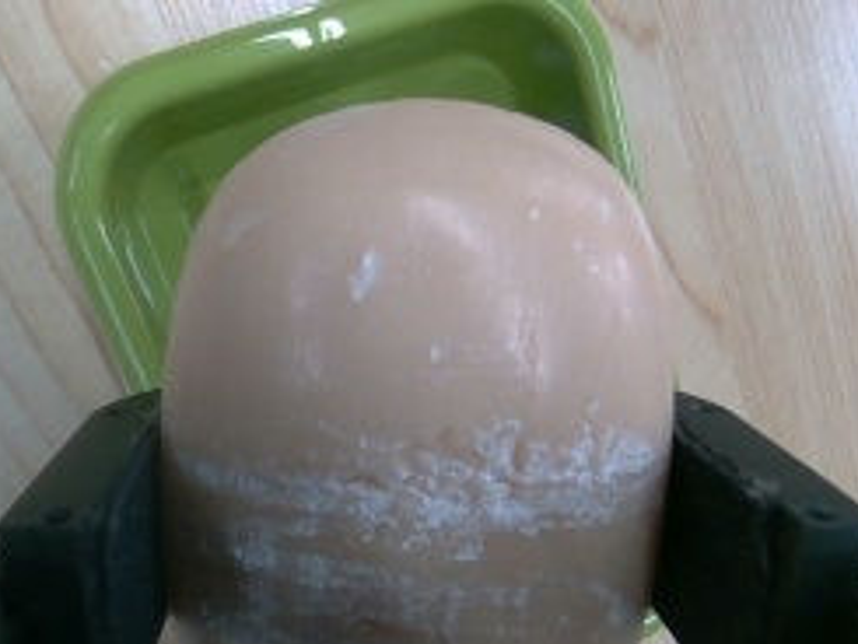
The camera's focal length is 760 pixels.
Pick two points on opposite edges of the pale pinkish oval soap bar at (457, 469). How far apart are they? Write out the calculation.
Actual size ≈ 5.5 cm
Opposite edges: (162, 469), (663, 469)
Size in the image = 663 − 162 = 501 px
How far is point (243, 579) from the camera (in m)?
0.081
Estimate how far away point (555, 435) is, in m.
0.075
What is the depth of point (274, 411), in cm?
7.4
